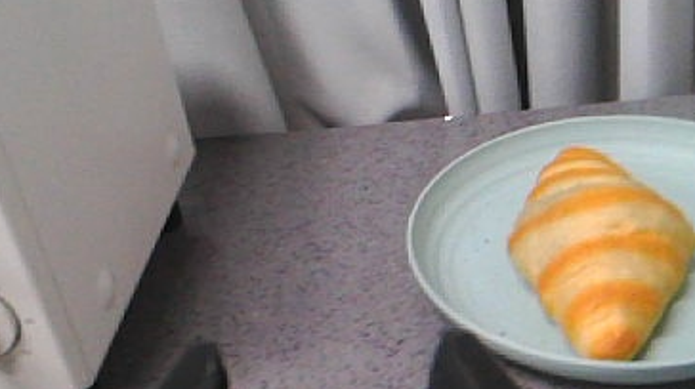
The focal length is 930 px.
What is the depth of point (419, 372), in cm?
42.7
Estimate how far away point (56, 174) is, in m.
0.393
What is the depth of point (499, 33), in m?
0.599
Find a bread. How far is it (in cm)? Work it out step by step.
Location: (604, 248)
Endpoints: (523, 208), (668, 304)
Span in the image = √((668 − 523)² + (304 − 208)²) = 174 px
Physical span ≈ 7.9 cm
Depth = focal length × physical span ÷ span in the image = 930 × 7.9 ÷ 174 = 42.2 cm
